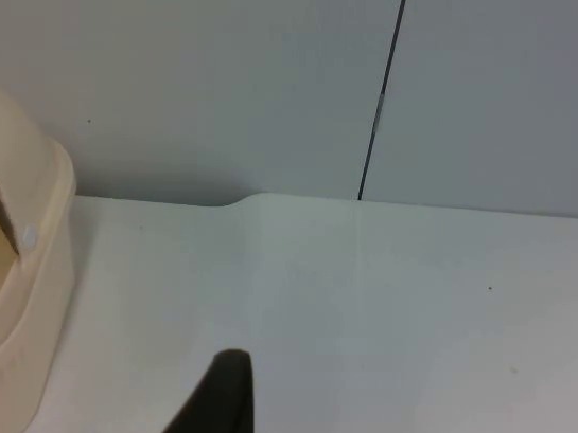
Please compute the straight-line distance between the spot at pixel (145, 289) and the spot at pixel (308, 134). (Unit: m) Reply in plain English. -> The actual distance between the spot at pixel (145, 289) and the spot at pixel (308, 134) is close to 0.229 m.
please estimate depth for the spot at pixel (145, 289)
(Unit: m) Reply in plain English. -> The distance between the lens and the spot at pixel (145, 289) is 0.629 m.
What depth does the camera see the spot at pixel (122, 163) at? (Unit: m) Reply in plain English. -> The spot at pixel (122, 163) appears at a camera distance of 0.717 m.
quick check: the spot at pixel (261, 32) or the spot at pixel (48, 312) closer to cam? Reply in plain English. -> Looking at the spot at pixel (261, 32) and the spot at pixel (48, 312), what sits nearer the lens is the spot at pixel (48, 312).
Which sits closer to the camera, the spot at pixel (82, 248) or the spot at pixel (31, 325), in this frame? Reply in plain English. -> Comparing how far the spot at pixel (82, 248) and the spot at pixel (31, 325) are from the camera, the nearer is the spot at pixel (31, 325).
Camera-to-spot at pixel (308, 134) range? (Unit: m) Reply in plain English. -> The spot at pixel (308, 134) is at a depth of 0.677 m.
